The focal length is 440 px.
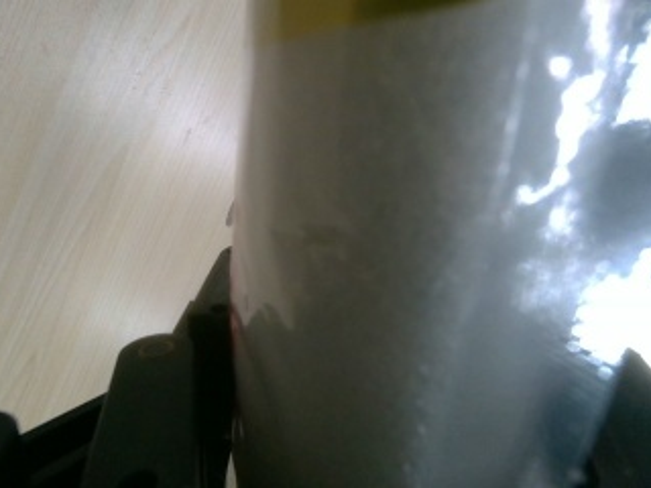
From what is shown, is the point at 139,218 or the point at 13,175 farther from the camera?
the point at 139,218

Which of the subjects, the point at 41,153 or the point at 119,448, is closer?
the point at 119,448

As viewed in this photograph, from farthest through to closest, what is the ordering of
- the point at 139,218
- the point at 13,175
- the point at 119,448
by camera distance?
1. the point at 139,218
2. the point at 13,175
3. the point at 119,448

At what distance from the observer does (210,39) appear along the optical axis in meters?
0.299

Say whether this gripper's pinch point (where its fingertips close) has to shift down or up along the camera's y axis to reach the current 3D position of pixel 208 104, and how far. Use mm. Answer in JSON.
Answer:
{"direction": "up", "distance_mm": 112}

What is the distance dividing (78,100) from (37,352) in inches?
6.80

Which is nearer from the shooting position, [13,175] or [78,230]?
[13,175]

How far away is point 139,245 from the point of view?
0.336m

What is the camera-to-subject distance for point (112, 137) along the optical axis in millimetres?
255

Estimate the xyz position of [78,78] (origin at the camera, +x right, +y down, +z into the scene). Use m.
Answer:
(-0.123, -0.082, 0.214)

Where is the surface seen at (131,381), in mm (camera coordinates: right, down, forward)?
(-28, 20, 64)

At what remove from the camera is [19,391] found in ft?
0.935

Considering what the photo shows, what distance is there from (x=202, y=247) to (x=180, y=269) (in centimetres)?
3.0

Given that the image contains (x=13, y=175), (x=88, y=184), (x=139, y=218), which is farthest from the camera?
(x=139, y=218)

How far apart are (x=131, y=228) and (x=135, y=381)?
0.912ft

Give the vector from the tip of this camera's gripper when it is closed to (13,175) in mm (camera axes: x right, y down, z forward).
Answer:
(-150, -38, 86)

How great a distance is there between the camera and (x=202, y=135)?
343 millimetres

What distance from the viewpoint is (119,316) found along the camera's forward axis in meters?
0.360

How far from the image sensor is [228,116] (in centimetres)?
36.6

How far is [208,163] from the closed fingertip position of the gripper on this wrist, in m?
0.292

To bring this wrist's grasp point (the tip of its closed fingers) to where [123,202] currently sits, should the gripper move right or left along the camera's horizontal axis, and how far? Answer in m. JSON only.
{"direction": "left", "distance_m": 0.141}

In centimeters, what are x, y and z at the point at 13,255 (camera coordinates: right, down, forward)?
(-16.5, 0.6, 22.6)

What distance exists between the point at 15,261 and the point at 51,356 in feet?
0.336

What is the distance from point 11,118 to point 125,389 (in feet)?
0.598

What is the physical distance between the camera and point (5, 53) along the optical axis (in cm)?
17.2

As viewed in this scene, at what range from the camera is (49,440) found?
0.061m

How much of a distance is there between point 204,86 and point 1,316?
196 millimetres
